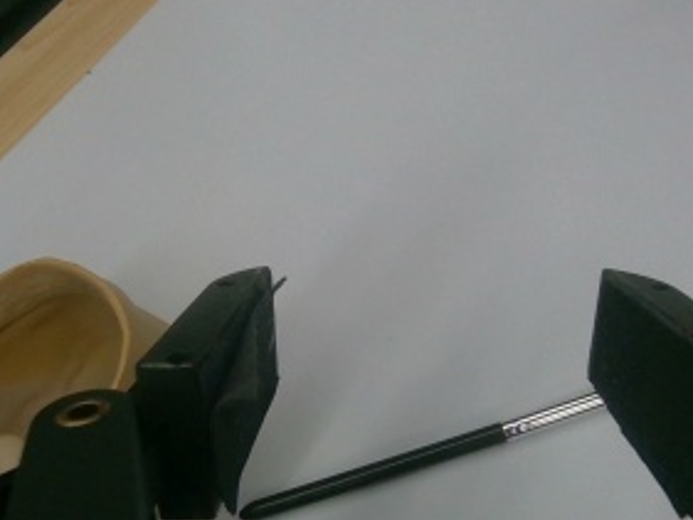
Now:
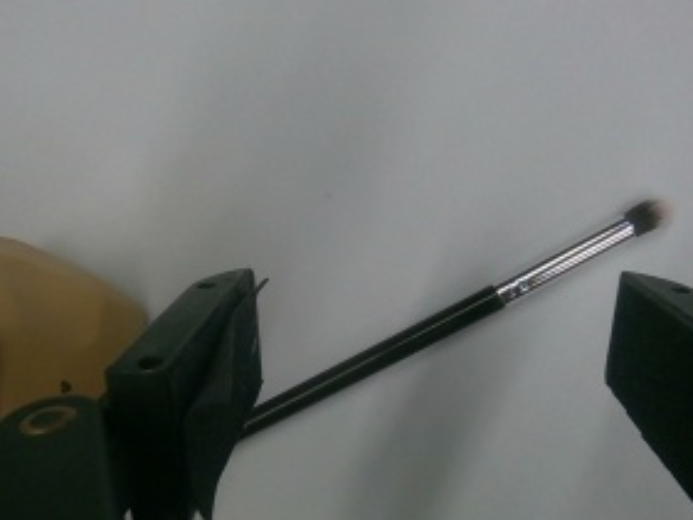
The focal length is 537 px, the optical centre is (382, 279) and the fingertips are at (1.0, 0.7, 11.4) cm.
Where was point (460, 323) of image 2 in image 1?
[469, 447]
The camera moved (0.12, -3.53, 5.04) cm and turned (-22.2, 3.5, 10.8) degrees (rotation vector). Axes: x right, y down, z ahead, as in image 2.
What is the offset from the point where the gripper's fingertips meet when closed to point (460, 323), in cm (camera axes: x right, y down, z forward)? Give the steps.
Match in image 1: (469, 447)
Lens distortion: small
Without the rotation = (469, 447) rotated by (22.2, -3.5, -10.8) degrees = (442, 219)
Disparity in y = 219 - 323 = -104 px
Pixels from centre = 219 - 279 = -60 px
Depth = (focal length * move down - pixels from centre * move ahead) / disparity = (537 * (-3.53) - (-60) * 5.04) / (-104) = (-1895.61 - (-302.4)) / (-104) = -1593.21 / (-104) = 15.3 cm
Right of the camera = (x - centre x) * depth / focal length = (460 - 382) * 15.3 / 537 = 2.2 cm
Down from the camera = (y - centre y) * depth / focal length = (323 - 279) * 15.3 / 537 = 1.3 cm
From the fingertips = (right, down, depth) - fingertips = (2.2, 1.3, 15.3) - (1.0, 0.7, 11.4) = (1.2, 0.6, 3.9) cm
If I closed now, would that point be between the fingertips? no
